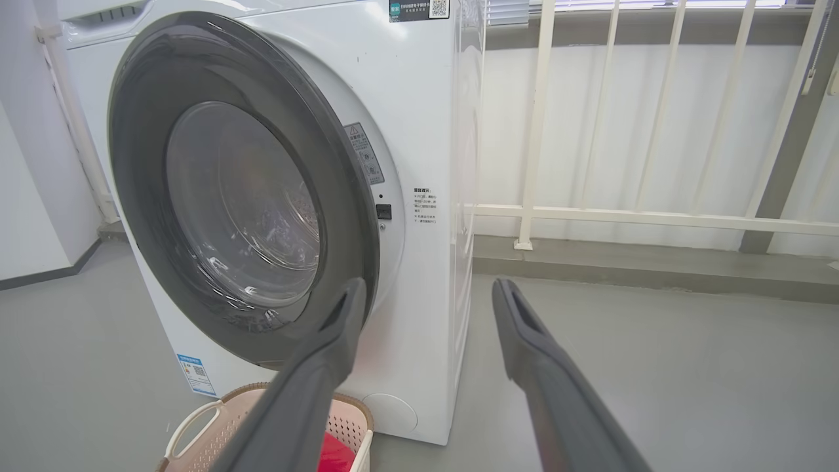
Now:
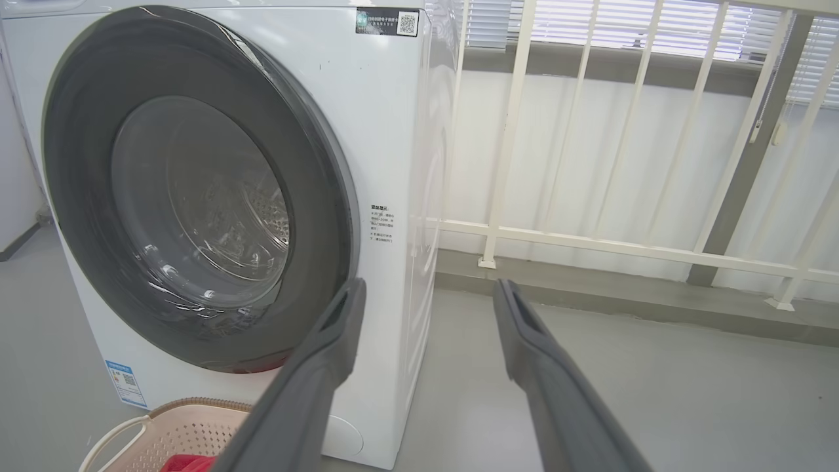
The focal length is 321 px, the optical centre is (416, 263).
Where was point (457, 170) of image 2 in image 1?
[486, 153]
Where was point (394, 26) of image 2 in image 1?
[426, 11]
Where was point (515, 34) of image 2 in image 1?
[538, 7]
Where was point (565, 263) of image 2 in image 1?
[606, 239]
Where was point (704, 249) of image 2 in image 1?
[757, 213]
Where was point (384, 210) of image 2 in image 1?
[426, 191]
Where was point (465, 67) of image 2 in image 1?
[488, 46]
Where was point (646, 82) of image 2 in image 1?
[682, 42]
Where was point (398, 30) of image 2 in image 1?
[430, 14]
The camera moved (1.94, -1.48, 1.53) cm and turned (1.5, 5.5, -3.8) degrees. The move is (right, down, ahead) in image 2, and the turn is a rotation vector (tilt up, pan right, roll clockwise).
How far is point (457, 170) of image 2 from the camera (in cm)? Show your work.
In image 1: (486, 153)
Lens distortion: small
Without the rotation = (486, 153) rotated by (-1.5, -5.5, 3.8) degrees = (460, 168)
Parallax in x = 460 - 457 = 3 px, too small to triangulate
Depth ≈ 133.5 cm
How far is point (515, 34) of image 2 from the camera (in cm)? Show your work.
In image 1: (538, 7)
Lens distortion: small
Without the rotation = (538, 7) rotated by (-1.5, -5.5, 3.8) degrees = (517, 36)
Parallax in x = 517 - 515 = 2 px, too small to triangulate
Depth ≈ 113.0 cm
